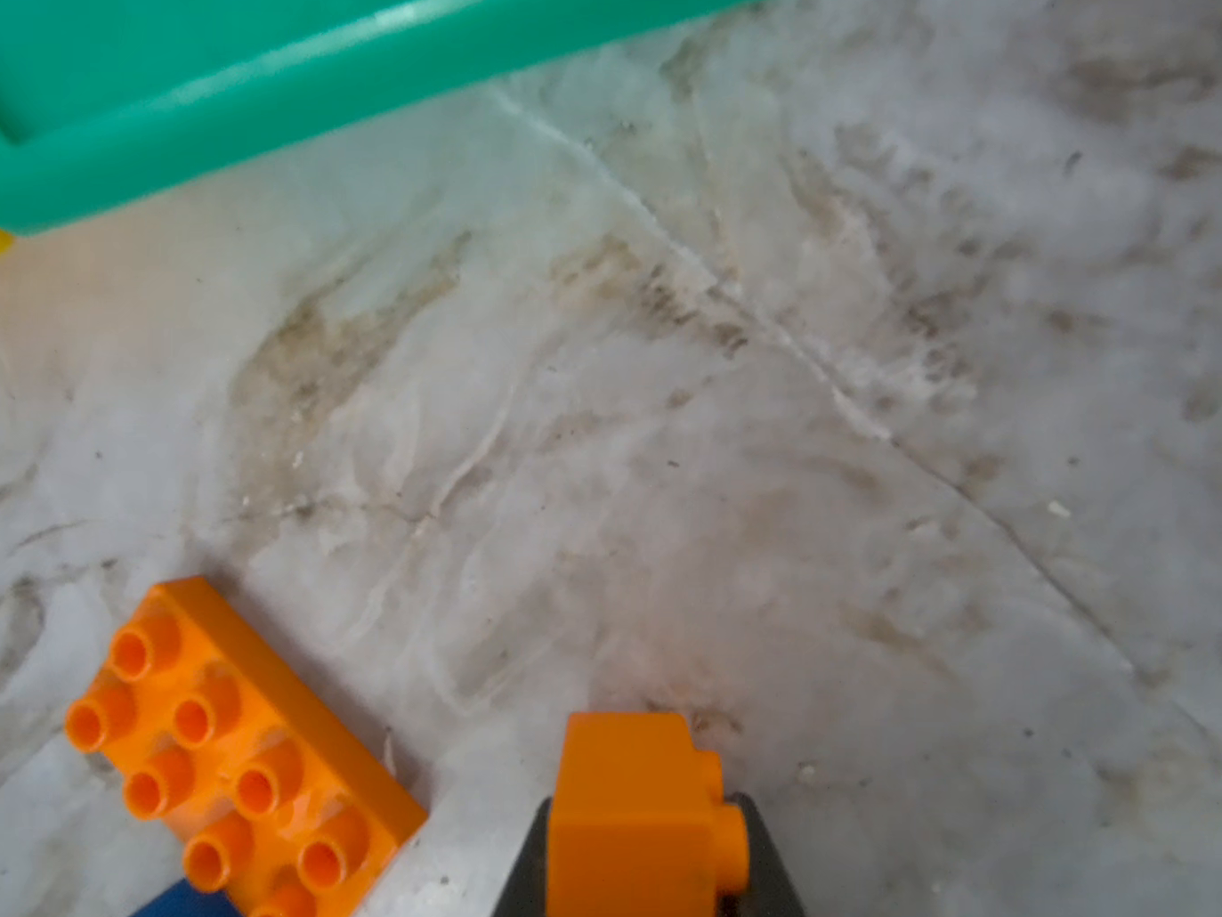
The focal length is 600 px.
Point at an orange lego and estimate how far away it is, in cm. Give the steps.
Pixel: (235, 757)
Opposite edges: (111, 643), (357, 903)
Size in the image = √((357 − 111)² + (903 − 643)²) = 358 px
Actual size ≈ 6.1 cm
Distance from the camera = focal length × actual size / size in the image = 600 × 6.1 / 358 = 10.2 cm
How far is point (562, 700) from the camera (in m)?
0.104
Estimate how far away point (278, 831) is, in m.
0.105
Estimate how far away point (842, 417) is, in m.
0.094
